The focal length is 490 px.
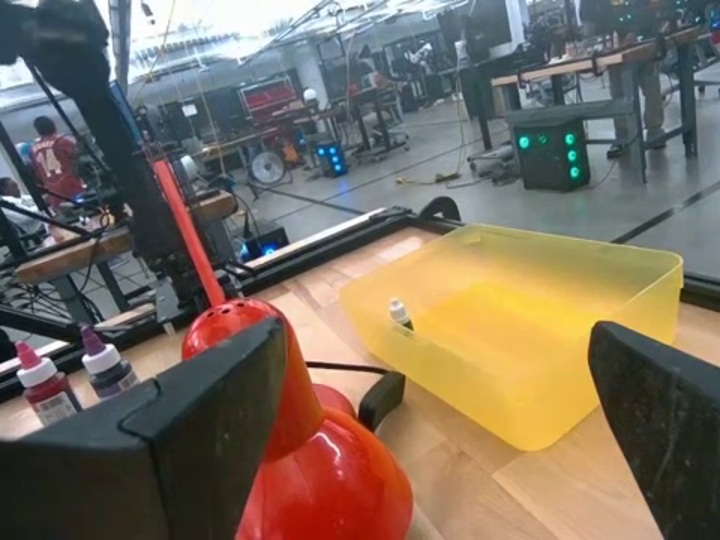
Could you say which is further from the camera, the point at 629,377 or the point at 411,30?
the point at 411,30

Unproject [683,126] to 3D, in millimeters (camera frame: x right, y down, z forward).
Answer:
(2304, -1022, 3282)

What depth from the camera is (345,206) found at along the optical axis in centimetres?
370.4

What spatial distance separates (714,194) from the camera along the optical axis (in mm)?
2504

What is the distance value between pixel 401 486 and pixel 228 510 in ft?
0.662

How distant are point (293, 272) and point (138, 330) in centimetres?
24.0

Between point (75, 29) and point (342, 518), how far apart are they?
1.263ft

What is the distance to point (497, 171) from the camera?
384.5 centimetres

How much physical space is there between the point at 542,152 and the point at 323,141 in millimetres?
2025

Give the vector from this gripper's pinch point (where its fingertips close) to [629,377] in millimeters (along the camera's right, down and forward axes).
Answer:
(32, 1, -20)

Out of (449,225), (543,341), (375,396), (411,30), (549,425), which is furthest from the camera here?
(411,30)

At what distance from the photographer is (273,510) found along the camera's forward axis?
0.234 meters

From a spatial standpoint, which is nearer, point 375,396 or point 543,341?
point 375,396

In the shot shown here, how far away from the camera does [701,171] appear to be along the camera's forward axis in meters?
2.815

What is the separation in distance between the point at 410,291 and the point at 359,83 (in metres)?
4.254

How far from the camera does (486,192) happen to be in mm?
3604

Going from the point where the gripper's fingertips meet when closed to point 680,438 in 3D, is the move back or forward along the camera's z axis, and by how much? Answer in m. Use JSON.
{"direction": "back", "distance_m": 0.034}

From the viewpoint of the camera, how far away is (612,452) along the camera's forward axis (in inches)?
11.24

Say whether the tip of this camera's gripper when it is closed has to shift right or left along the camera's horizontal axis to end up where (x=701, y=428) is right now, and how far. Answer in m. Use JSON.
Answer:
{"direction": "right", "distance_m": 0.033}

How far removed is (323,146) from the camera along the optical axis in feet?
14.726

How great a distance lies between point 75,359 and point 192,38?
155.19 inches

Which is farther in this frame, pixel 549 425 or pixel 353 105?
pixel 353 105

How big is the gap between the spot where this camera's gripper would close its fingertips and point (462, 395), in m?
0.257

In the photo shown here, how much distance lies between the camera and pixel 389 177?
420.8cm

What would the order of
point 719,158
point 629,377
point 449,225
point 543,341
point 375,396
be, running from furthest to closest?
point 719,158 → point 449,225 → point 543,341 → point 375,396 → point 629,377

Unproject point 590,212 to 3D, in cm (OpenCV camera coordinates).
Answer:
(135.5, -34.0, 276.1)

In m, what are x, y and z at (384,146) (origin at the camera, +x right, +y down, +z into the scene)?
(0.244, -1.170, 4.601)
